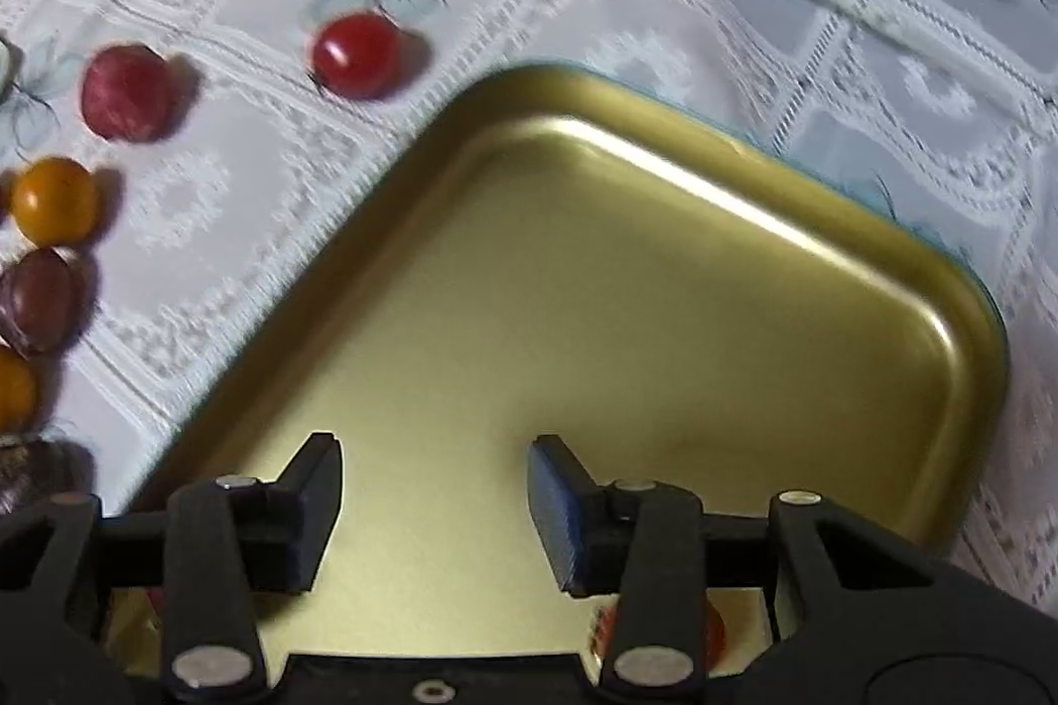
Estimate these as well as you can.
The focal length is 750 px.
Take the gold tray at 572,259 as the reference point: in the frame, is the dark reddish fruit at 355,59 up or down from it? Up
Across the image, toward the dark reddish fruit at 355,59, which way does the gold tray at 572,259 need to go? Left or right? Left
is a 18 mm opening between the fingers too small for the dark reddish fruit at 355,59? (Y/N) Y
